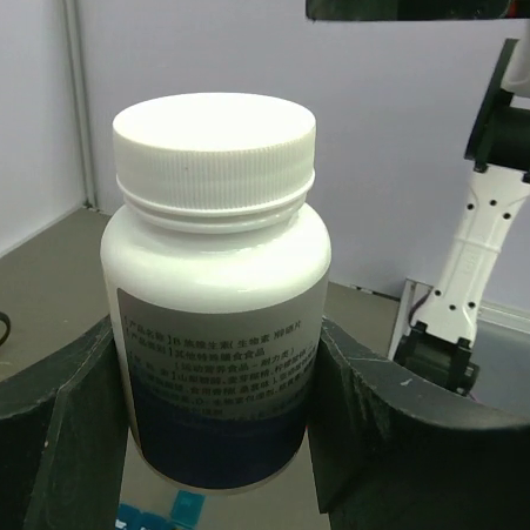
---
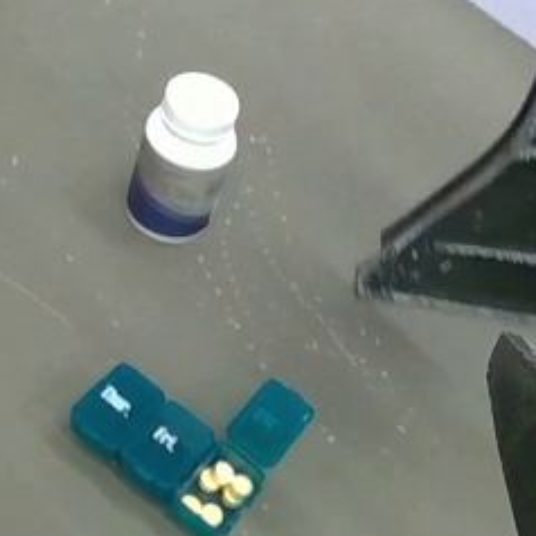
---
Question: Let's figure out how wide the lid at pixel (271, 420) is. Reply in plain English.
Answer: The physical width of the lid at pixel (271, 420) comes out to 29 millimetres.

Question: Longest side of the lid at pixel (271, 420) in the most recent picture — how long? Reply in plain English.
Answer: At its longest, the lid at pixel (271, 420) in the most recent picture measures roughly 43 millimetres.

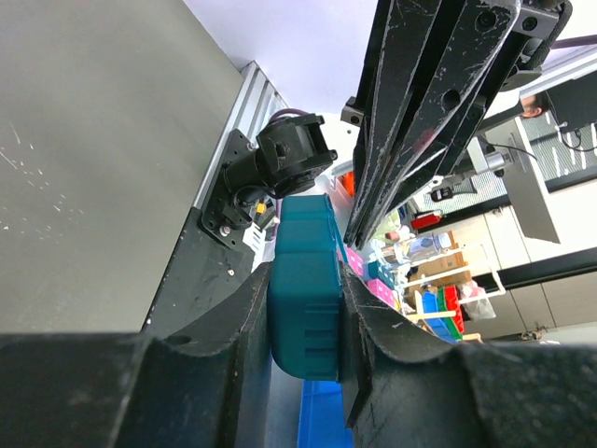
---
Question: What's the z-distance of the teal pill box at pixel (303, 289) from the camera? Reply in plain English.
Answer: The camera depth at the teal pill box at pixel (303, 289) is 111 millimetres.

